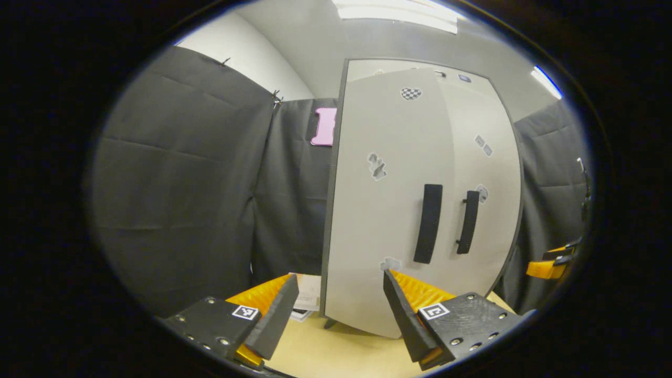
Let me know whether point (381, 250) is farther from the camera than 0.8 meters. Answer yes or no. No
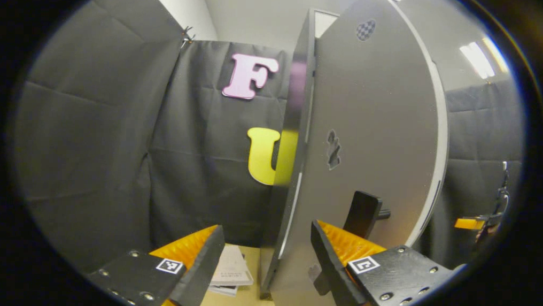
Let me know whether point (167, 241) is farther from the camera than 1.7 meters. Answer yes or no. No
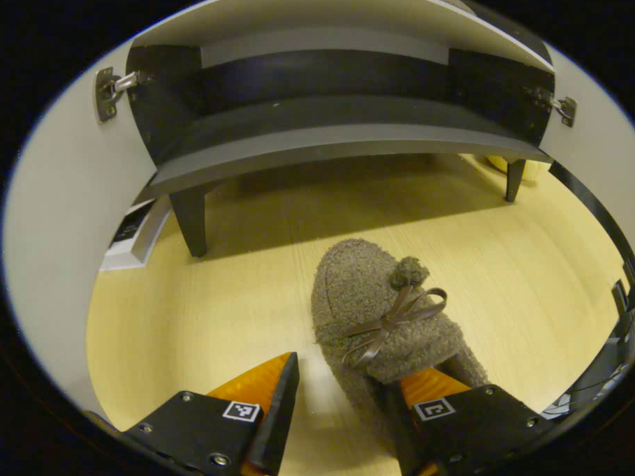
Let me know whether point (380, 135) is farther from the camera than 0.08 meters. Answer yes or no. Yes
